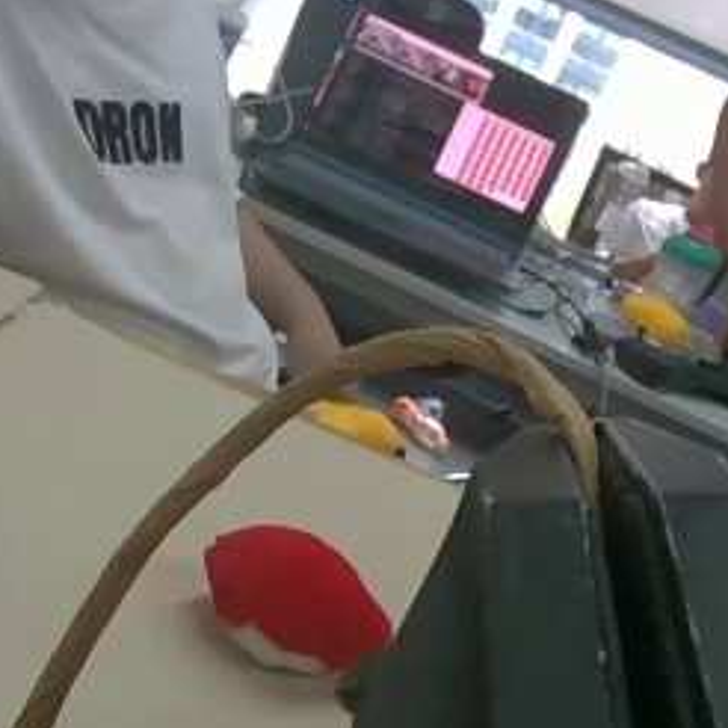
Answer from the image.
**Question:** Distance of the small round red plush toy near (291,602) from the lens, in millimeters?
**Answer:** Roughly 450mm from the viewpoint.

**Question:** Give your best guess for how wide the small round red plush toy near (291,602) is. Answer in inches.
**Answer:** My estimate is 2.2in.

